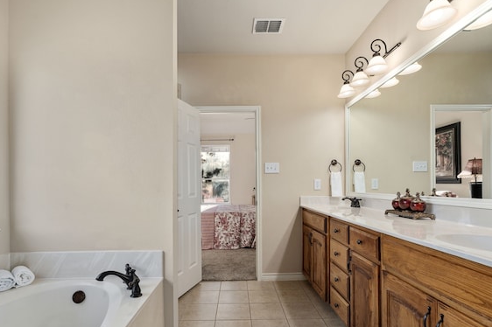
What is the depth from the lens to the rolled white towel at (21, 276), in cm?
149.2
